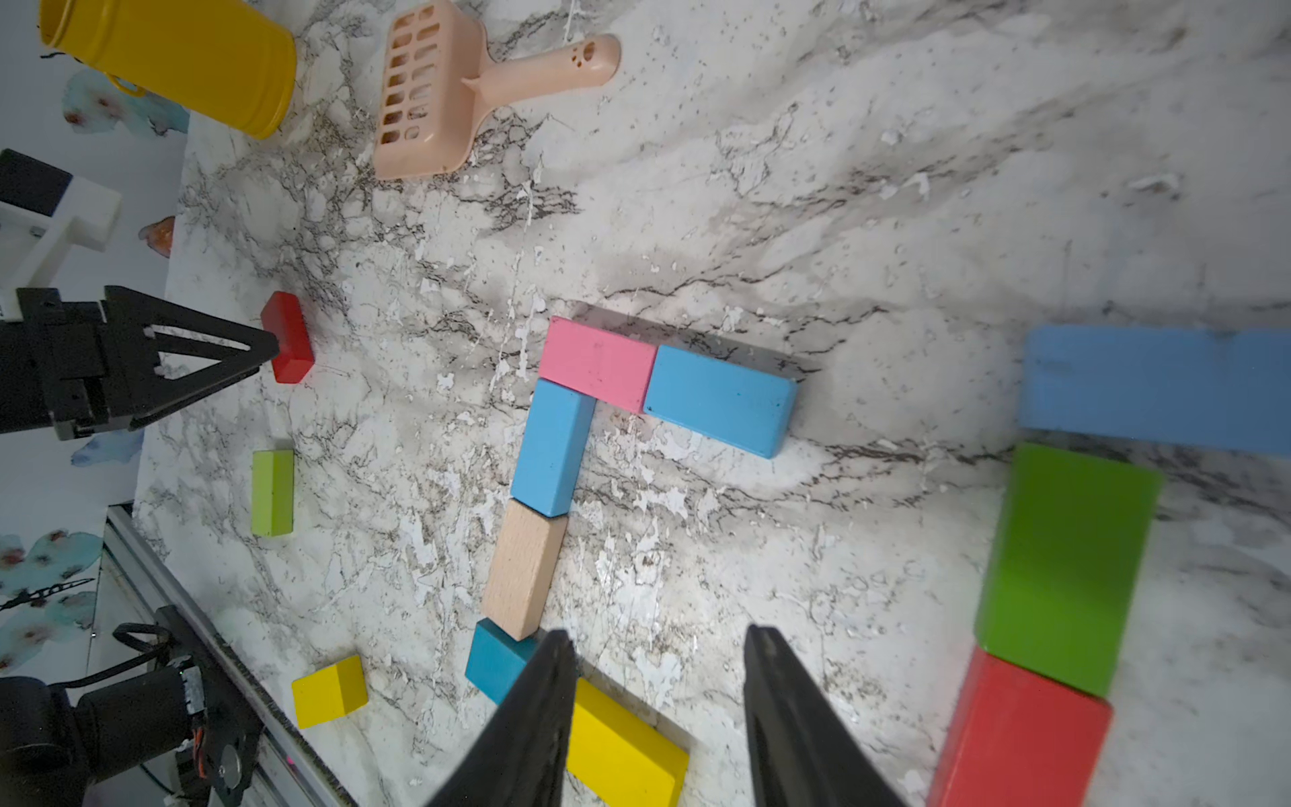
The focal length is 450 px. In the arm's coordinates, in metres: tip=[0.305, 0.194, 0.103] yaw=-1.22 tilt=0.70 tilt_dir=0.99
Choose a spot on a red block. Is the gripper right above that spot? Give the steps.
Red block: at (1029, 729)
Where the gripper would land: (760, 556)
Error right in the image ≈ 0.080 m
Error up in the image ≈ -0.035 m
Image right, in the arm's axes = (cos(yaw), sin(yaw)) = (cos(-1.22), sin(-1.22)) = (0.344, -0.939)
Image up, in the arm's axes = (-sin(yaw), cos(yaw)) = (0.939, 0.344)
Move = error right × image right + error up × image up = 0.080 × (0.344, -0.939) + (-0.035) × (0.939, 0.344) = (-0.005, -0.087) m
Goal = tip + move = (0.305, 0.194) + (-0.005, -0.087) = (0.300, 0.107) m
Distance to move = √((-0.005)² + (-0.087)²) = 0.087 m
Lined up (within 0.02 m)? 0.087 ≥ 0.02, so no
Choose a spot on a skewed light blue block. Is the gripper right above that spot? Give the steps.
Skewed light blue block: at (558, 424)
Where the gripper would land: (760, 556)
Error right in the image ≈ -0.092 m
Error up in the image ≈ 0.049 m
Image right, in the arm's axes = (cos(yaw), sin(yaw)) = (cos(-1.22), sin(-1.22)) = (0.344, -0.939)
Image up, in the arm's axes = (-sin(yaw), cos(yaw)) = (0.939, 0.344)
Move = error right × image right + error up × image up = -0.092 × (0.344, -0.939) + 0.049 × (0.939, 0.344) = (0.014, 0.103) m
Goal = tip + move = (0.305, 0.194) + (0.014, 0.103) = (0.319, 0.297) m
Distance to move = √(0.014² + 0.103²) = 0.104 m
Lined up (within 0.02 m)? 0.104 ≥ 0.02, so no
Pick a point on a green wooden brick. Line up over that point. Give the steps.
Green wooden brick: at (1078, 502)
Where the gripper would land: (760, 556)
Error right in the image ≈ 0.093 m
Error up in the image ≈ 0.028 m
Image right, in the arm's axes = (cos(yaw), sin(yaw)) = (cos(-1.22), sin(-1.22)) = (0.344, -0.939)
Image up, in the arm's axes = (-sin(yaw), cos(yaw)) = (0.939, 0.344)
Move = error right × image right + error up × image up = 0.093 × (0.344, -0.939) + 0.028 × (0.939, 0.344) = (0.058, -0.078) m
Goal = tip + move = (0.305, 0.194) + (0.058, -0.078) = (0.363, 0.116) m
Distance to move = √(0.058² + (-0.078)²) = 0.097 m
Lined up to begin with (within 0.02 m)? 0.097 ≥ 0.02, so no
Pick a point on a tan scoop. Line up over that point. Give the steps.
Tan scoop: at (446, 85)
Where the gripper would land: (760, 556)
Error right in the image ≈ -0.166 m
Error up in the image ≈ 0.226 m
Image right, in the arm's axes = (cos(yaw), sin(yaw)) = (cos(-1.22), sin(-1.22)) = (0.344, -0.939)
Image up, in the arm's axes = (-sin(yaw), cos(yaw)) = (0.939, 0.344)
Move = error right × image right + error up × image up = -0.166 × (0.344, -0.939) + 0.226 × (0.939, 0.344) = (0.155, 0.234) m
Goal = tip + move = (0.305, 0.194) + (0.155, 0.234) = (0.460, 0.428) m
Distance to move = √(0.155² + 0.234²) = 0.281 m
Lined up to begin with (within 0.02 m)? 0.281 ≥ 0.02, so no
